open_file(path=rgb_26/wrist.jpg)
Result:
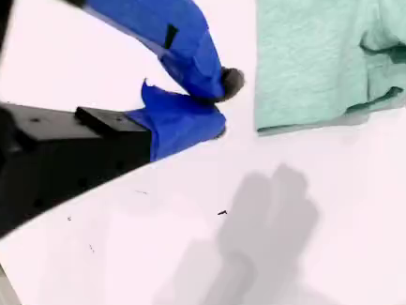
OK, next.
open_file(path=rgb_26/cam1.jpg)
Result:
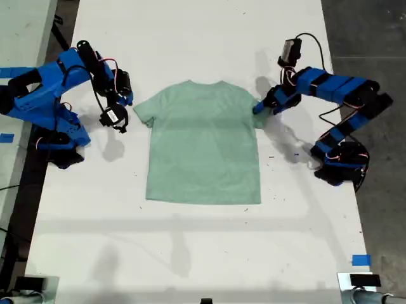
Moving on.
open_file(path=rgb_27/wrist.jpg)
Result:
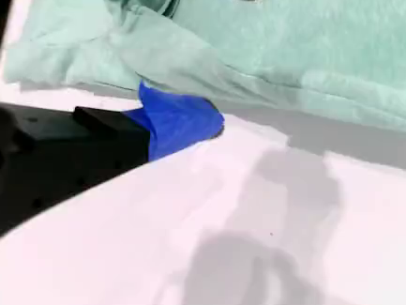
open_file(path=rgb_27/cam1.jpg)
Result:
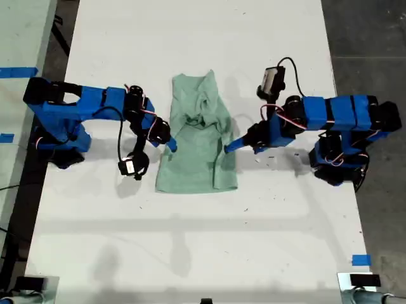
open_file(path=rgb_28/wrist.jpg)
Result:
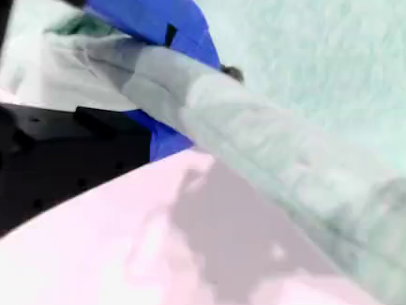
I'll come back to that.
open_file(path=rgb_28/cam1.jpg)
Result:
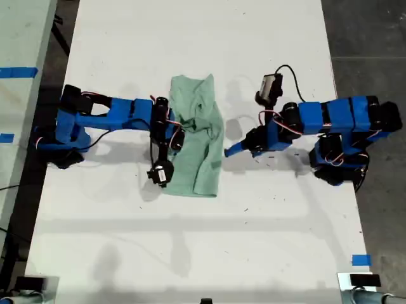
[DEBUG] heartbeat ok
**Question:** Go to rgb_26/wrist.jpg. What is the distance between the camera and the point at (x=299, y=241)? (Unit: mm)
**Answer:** 171

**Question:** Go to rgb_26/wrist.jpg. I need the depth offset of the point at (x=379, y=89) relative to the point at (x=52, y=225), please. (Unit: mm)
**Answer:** -127

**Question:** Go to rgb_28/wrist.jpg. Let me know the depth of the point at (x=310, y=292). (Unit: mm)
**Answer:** 140

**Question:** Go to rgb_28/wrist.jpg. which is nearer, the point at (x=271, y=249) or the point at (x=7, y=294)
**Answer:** point at (x=271, y=249)

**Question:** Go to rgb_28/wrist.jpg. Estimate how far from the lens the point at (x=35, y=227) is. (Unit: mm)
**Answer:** 237

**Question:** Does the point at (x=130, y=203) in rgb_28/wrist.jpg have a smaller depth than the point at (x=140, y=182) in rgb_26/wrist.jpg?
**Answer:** Yes

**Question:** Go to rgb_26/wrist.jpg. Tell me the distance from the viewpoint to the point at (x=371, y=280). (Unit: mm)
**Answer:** 148

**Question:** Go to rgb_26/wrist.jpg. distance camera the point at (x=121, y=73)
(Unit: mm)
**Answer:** 282

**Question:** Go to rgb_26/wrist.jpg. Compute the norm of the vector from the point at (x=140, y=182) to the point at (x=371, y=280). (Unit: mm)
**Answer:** 142

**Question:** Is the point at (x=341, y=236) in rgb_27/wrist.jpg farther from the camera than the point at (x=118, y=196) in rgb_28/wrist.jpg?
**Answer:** No

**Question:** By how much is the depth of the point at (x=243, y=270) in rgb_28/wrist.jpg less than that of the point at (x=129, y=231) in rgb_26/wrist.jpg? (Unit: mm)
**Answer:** 82

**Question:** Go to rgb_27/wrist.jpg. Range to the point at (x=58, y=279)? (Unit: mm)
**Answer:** 236

